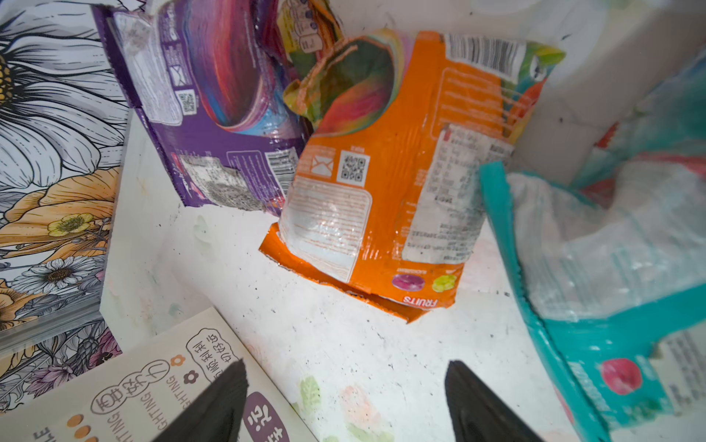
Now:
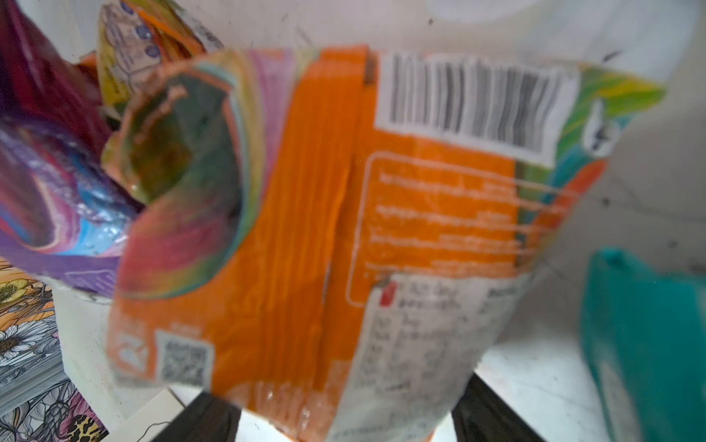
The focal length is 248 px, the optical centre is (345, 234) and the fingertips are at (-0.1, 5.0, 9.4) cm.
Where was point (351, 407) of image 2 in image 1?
[423, 207]
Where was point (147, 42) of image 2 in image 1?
[310, 20]
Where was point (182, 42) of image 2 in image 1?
[332, 21]
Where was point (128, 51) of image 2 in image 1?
[301, 24]
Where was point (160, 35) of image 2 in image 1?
[318, 16]
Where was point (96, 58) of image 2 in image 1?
[282, 25]
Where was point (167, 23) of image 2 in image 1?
[325, 10]
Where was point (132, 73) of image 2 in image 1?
[302, 36]
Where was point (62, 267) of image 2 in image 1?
[230, 145]
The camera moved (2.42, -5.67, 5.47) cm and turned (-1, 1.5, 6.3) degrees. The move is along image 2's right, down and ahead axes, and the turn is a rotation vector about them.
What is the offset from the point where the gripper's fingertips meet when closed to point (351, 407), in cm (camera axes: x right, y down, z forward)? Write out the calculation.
Same point in image 1: (423, 207)
Lens distortion: small
Corrected for the turn = (423, 207) rotated by (1, -1.5, -6.3) degrees = (412, 195)
Shift in y = 195 − 407 = -212 px
Pixels from centre = 195 − 234 = -39 px
Depth = (focal length × move down − pixels from centre × move ahead) / shift = (248 × (-5.67) − (-39) × 5.47) / (-212) = (-1406.16 − (-213.33)) / (-212) = -1192.83 / (-212) = 5.6 cm
Right of the camera ≈ 0.1 cm
Down from the camera ≈ 3.7 cm
From the fingertips = (right, down, depth) − fingertips = (0.1, 3.7, 5.6) − (-0.1, 5.0, 9.4) = (0.2, -1.3, -3.8) cm
Between the fingers? no
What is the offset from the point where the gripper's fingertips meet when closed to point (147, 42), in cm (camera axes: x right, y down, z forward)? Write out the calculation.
Same point in image 1: (310, 20)
Lens distortion: small
Corrected for the turn = (310, 20) rotated by (1, -1.5, -6.3) degrees = (279, 17)
Shift in x = 279 − 147 = 132 px
Pixels from centre = 279 − 345 = -66 px
Depth = (focal length × move right − pixels from centre × move ahead) / shift = (248 × 2.42 − (-66) × 5.47) / 132 = (600.16 − (-361.02)) / 132 = 961.18 / 132 = 7.3 cm
Right of the camera ≈ -5.8 cm
Down from the camera ≈ -5.3 cm
From the fingertips = (right, down, depth) − fingertips = (-5.8, -5.3, 7.3) − (-0.1, 5.0, 9.4) = (-5.7, -10.3, -2.1) cm
Between the fingers? no
